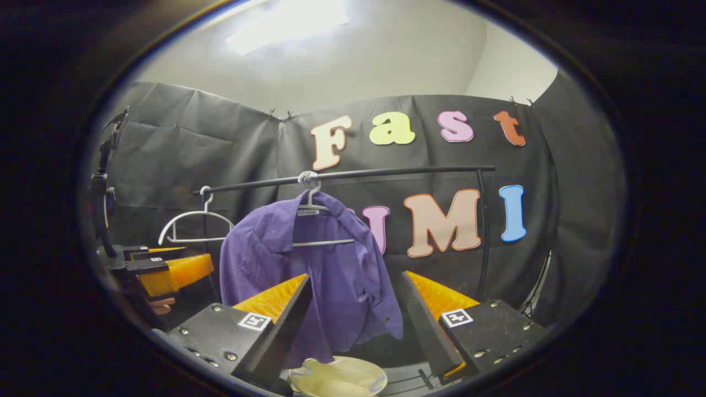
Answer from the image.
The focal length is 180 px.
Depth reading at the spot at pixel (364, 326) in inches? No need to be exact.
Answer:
17 inches
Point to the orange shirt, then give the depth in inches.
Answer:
I can't answer that: there isn't an orange shirt in the photo.
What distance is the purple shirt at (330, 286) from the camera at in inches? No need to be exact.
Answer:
17 inches
